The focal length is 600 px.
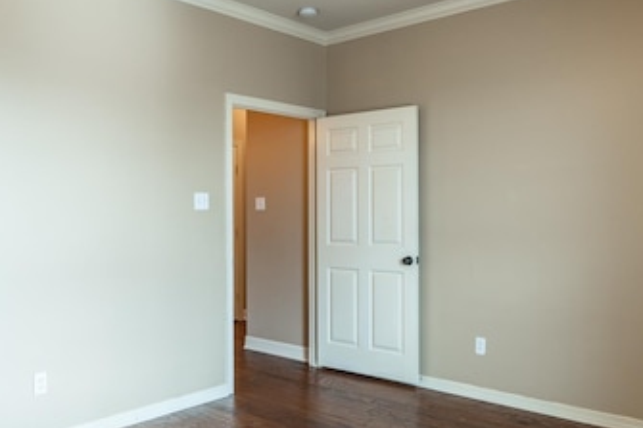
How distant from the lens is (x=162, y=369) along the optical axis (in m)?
3.89

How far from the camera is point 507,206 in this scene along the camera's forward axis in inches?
161

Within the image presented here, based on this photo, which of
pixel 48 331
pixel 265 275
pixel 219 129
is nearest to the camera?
pixel 48 331

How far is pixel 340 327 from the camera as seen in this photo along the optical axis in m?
4.90

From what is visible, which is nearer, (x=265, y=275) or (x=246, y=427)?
(x=246, y=427)

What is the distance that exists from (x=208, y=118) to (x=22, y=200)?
4.58ft

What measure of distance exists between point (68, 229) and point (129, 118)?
0.79 m

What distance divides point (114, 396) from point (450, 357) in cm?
231

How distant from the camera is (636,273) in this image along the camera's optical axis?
354 cm

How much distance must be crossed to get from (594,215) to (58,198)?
125 inches

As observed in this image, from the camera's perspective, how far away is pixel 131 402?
371 centimetres

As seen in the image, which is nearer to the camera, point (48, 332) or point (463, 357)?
point (48, 332)

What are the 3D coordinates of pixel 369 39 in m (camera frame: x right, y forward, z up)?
(0.38, 4.83, 1.41)

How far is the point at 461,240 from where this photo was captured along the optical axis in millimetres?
4306

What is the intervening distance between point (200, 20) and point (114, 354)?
2281mm

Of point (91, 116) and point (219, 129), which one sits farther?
point (219, 129)

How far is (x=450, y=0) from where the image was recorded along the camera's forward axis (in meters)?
4.25

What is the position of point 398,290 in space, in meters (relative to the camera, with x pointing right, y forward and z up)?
(0.58, 4.55, -0.58)

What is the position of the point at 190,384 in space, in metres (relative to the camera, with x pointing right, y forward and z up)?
(-0.89, 4.05, -1.16)

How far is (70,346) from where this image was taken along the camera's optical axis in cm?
342

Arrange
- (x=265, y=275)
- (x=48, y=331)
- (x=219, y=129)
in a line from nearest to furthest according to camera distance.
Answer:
1. (x=48, y=331)
2. (x=219, y=129)
3. (x=265, y=275)

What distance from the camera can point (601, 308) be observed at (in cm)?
367

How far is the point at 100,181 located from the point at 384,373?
2.54 meters
